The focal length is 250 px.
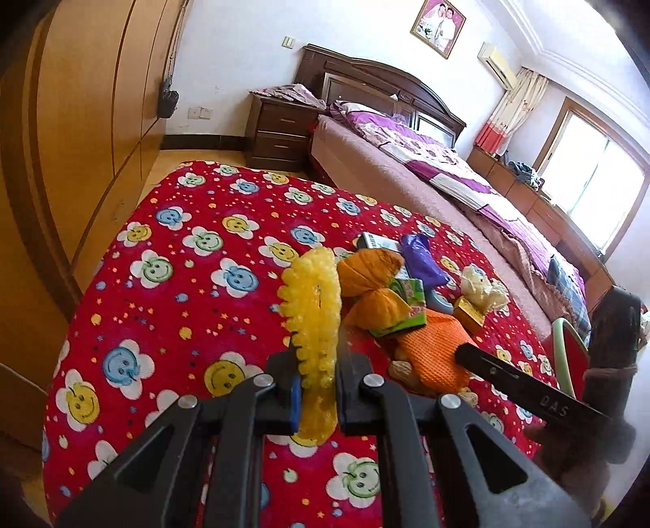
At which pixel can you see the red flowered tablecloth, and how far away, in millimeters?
[183, 284], 175 millimeters

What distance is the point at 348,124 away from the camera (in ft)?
4.764

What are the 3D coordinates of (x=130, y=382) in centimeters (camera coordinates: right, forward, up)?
(-11.9, 10.8, -7.1)

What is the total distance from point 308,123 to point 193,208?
5.111 feet

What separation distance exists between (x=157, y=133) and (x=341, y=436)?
166.6 cm

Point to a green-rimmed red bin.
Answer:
[569, 349]

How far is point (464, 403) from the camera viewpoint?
61 millimetres

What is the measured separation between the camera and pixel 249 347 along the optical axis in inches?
6.29

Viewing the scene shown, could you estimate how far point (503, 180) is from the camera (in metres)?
2.427

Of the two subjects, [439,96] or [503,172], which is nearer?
[439,96]

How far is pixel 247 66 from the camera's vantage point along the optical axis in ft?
4.190

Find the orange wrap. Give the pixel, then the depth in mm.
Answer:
(435, 358), 172 mm

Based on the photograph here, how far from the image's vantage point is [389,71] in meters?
1.611

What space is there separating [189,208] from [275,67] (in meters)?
1.797

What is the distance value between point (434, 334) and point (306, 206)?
0.218 m

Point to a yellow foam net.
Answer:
[315, 309]

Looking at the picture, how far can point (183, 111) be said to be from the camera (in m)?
1.332

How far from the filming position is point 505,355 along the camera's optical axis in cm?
23.1

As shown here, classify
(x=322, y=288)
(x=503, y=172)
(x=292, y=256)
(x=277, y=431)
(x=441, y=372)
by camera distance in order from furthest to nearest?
(x=503, y=172) > (x=292, y=256) > (x=441, y=372) > (x=322, y=288) > (x=277, y=431)

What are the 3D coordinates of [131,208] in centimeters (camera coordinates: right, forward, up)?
(-82.4, 82.1, 26.0)

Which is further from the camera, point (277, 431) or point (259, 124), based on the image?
point (259, 124)
